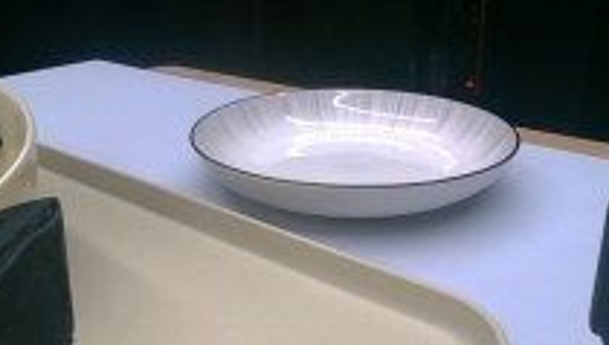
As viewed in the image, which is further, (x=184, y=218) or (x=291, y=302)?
(x=184, y=218)

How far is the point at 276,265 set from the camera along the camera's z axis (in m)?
0.268

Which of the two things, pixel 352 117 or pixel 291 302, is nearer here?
pixel 291 302

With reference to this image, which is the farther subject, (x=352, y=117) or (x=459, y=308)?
(x=352, y=117)

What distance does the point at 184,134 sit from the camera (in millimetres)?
450

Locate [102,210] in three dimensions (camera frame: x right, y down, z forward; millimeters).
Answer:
(-104, 20, 321)

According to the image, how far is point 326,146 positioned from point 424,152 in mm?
63

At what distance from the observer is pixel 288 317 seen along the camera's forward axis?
0.761 ft

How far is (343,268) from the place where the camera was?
0.250m

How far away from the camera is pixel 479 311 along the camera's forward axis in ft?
0.705

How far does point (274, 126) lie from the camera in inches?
16.45

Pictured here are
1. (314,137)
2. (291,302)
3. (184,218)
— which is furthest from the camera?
(314,137)

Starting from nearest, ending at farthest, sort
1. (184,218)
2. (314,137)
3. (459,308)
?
(459,308), (184,218), (314,137)

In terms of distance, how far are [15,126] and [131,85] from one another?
1.190ft

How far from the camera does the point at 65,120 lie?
484 millimetres

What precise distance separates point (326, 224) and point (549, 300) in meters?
0.108

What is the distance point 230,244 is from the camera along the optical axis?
11.19 inches

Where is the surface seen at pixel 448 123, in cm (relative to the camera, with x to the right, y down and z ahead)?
(8.9, -3.1, 40.0)

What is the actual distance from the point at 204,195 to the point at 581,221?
7.70 inches

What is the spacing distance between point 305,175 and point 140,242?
0.368 feet

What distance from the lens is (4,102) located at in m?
0.242

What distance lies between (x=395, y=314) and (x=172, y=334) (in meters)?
0.082

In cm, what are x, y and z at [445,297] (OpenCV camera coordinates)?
(4.9, 4.4, 22.4)
